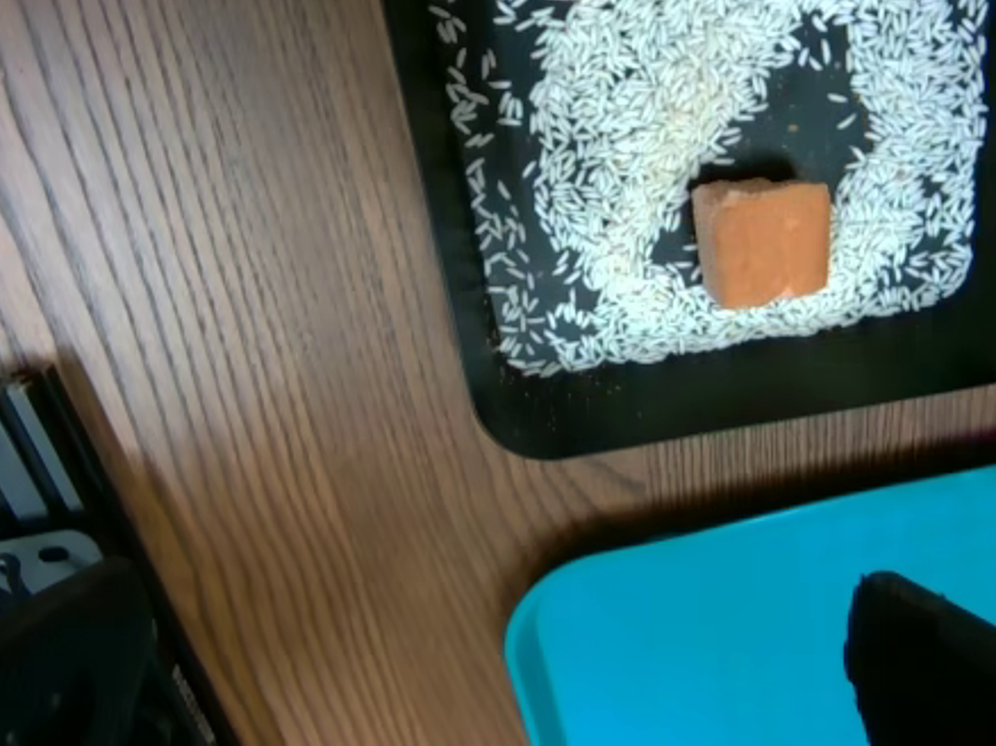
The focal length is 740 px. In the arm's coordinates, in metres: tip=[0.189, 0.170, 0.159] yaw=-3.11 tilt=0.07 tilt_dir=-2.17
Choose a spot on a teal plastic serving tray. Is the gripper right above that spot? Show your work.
Teal plastic serving tray: pixel (676, 633)
Going straight down, the gripper lands at: (478, 247)
Gap right in the picture: about 0.087 m
Gap up in the picture: about -0.175 m
Picture right, in the arm's axes = (cos(yaw), sin(yaw)) = (cos(-3.11), sin(-3.11)) = (-1.000, -0.032)
Picture up, in the arm's axes = (-sin(yaw), cos(yaw)) = (0.032, -1.000)
Move = gap right * picture right + gap up * picture up = 0.087 * (-1.000, -0.032) + (-0.175) * (0.032, -1.000) = (-0.093, 0.172) m
Goal = tip + move = (0.189, 0.170) + (-0.093, 0.172) = (0.096, 0.342) m
Length of the move = sqrt((-0.093)^2 + 0.172^2) = 0.196 m
Lined up (within 0.02 m)? 0.196 >= 0.02, so no
